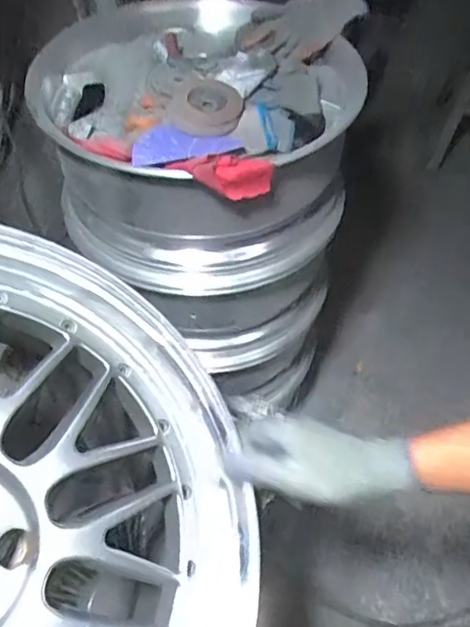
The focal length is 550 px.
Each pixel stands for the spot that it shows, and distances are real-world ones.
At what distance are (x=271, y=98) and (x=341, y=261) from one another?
0.779 m

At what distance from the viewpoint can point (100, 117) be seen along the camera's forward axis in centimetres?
78.4

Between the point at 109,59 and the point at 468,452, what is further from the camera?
the point at 109,59

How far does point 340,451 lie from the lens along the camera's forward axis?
0.491 m

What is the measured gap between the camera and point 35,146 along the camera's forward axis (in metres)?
0.976

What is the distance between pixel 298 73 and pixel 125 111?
0.254 metres

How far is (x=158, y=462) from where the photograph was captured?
526mm

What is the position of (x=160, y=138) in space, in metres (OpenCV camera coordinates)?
(-0.095, -0.223, 0.702)

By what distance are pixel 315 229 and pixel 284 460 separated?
46.5 cm

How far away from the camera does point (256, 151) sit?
0.707 m

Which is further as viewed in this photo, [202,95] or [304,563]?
[304,563]

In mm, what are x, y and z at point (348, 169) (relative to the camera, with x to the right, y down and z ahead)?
(276, -350, 1329)

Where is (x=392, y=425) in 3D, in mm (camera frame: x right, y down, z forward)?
(414, 293, 1430)

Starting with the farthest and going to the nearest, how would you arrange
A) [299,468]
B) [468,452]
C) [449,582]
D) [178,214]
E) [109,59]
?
[449,582], [109,59], [178,214], [299,468], [468,452]

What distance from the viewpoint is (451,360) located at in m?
1.722

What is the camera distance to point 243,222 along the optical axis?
0.759m

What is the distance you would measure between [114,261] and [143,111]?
0.229 metres

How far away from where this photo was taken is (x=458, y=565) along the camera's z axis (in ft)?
3.676

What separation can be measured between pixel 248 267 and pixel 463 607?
0.849 meters

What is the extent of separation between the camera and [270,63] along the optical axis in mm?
787

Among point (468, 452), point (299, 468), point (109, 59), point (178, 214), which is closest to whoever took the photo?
point (468, 452)

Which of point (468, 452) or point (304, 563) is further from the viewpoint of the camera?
point (304, 563)

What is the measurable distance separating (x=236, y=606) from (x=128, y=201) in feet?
1.659
